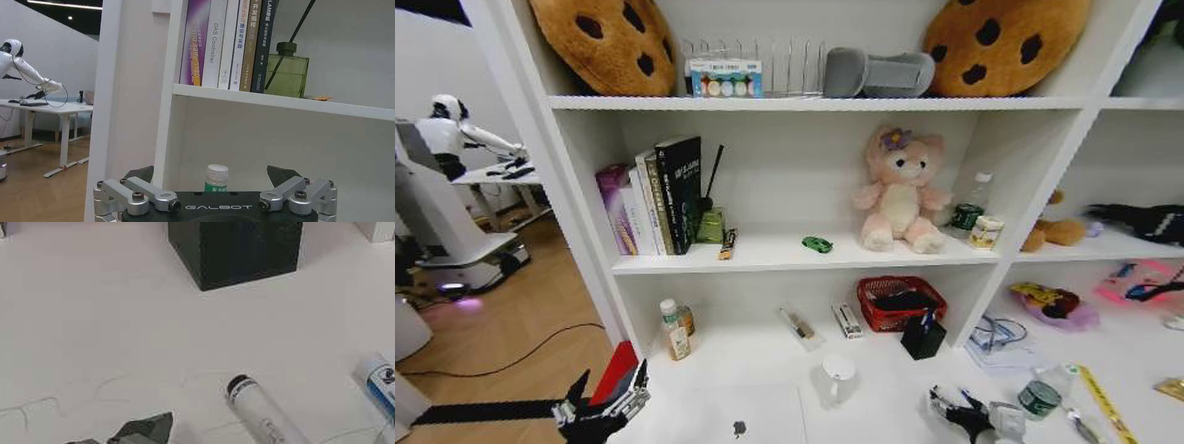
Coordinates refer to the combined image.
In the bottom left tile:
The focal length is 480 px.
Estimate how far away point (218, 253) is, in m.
0.297
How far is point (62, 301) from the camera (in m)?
0.292
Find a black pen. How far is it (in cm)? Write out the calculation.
Location: (269, 424)
Edges: (256, 441), (285, 415)
Size in pixels = √((285 - 256)² + (441 - 415)²) = 39 px
True size ≈ 1.8 cm
Depth = focal length · true size / size in pixels = 480 · 1.8 / 39 = 22.2 cm
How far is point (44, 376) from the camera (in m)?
0.245
